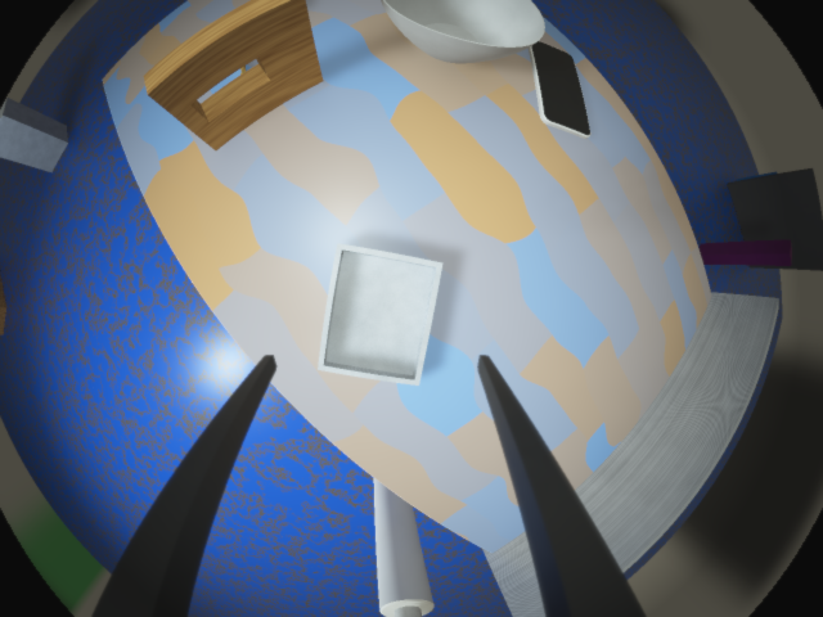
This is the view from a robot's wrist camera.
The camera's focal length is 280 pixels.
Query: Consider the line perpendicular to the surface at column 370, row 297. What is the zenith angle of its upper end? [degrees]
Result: 0
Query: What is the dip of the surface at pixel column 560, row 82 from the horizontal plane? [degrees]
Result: 0
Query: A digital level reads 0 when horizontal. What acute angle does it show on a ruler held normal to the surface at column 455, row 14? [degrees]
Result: 40
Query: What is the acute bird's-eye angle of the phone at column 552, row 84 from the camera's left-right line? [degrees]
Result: 87
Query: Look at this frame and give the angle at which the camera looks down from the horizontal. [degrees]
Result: 81
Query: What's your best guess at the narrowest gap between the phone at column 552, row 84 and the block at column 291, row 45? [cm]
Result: 23.6
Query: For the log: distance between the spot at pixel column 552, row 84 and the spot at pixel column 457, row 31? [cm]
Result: 13.1
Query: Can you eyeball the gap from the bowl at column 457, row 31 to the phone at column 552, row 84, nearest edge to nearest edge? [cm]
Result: 5.0
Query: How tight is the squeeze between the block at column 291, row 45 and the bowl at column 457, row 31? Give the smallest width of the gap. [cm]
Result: 6.9
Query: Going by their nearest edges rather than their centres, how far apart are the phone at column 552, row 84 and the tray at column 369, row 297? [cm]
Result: 20.9
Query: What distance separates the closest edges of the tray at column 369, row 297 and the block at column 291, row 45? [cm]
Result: 16.5
